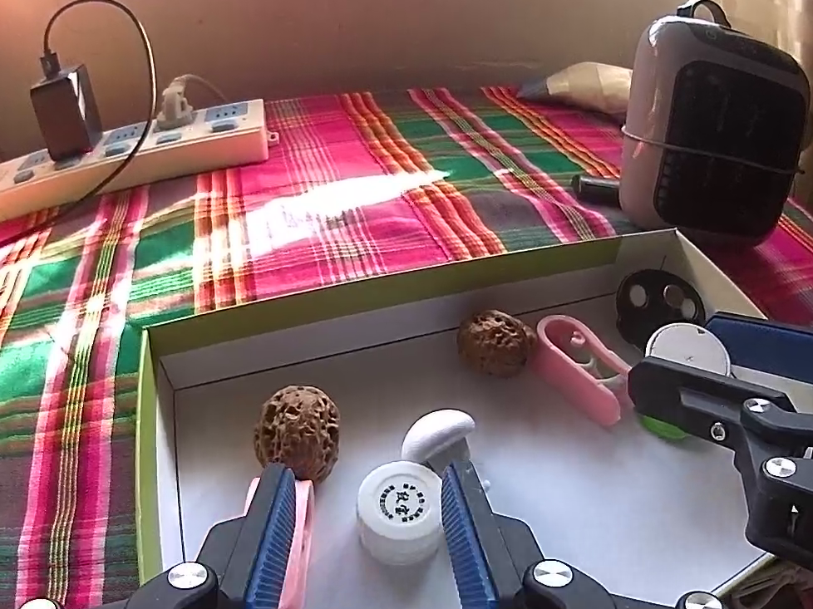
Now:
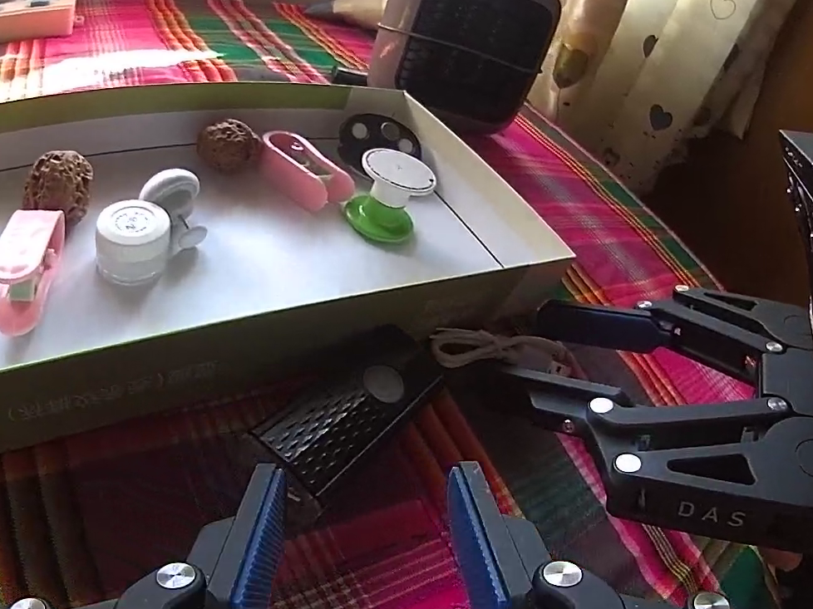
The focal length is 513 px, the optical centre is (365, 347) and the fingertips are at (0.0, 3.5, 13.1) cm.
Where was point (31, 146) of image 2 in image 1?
[252, 356]
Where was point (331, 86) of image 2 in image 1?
[590, 224]
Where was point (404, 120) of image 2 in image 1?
[681, 271]
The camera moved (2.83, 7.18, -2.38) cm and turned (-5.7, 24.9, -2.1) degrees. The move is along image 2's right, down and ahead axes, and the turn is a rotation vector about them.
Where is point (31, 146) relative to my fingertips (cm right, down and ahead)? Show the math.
Same point in image 1: (252, 356)
Lens distortion: too large to triangulate
Depth ≈ 17.9 cm
Right of the camera ≈ -14.8 cm
Down from the camera ≈ -8.9 cm
From the fingertips = (right, down, depth) − fingertips = (-14.8, -8.9, 17.9) − (0.0, 3.5, 13.1) = (-14.8, -12.4, 4.8) cm
If I closed now, would that point be between the fingertips? no
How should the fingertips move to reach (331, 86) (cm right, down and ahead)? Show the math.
Same point in image 1: (590, 224)
Lens distortion: too large to triangulate
Depth ≈ 24.6 cm
Right of the camera ≈ -1.8 cm
Down from the camera ≈ -13.8 cm
From the fingertips = (right, down, depth) − fingertips = (-1.8, -13.8, 24.6) − (0.0, 3.5, 13.1) = (-1.8, -17.3, 11.5) cm
If I closed now, would that point be between the fingertips? no
